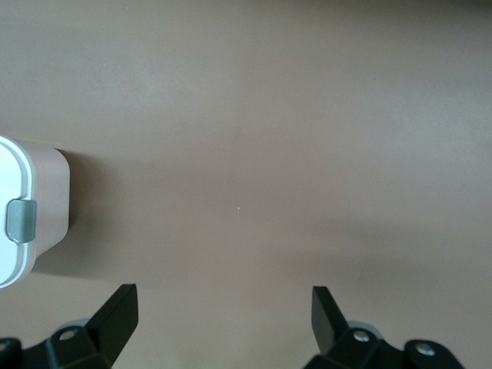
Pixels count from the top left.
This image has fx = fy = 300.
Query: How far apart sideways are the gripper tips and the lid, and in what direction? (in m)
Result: Left 0.321m
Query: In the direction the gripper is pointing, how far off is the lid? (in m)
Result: 0.270m
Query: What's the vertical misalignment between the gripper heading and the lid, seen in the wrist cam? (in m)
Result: Up 0.008m
